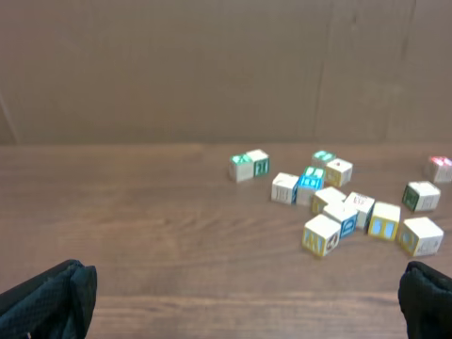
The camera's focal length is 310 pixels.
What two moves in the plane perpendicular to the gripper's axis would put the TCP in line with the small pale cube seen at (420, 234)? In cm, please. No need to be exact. 20 cm to the right, then 14 cm down
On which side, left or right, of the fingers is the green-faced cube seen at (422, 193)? Right
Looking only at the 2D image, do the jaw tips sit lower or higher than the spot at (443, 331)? Higher
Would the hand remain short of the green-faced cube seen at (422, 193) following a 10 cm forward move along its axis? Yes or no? Yes
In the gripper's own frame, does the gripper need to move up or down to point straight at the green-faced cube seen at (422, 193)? Down
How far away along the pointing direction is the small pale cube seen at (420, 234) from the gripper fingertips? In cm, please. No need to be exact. 20 cm
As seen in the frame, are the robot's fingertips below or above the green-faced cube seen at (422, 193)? Below
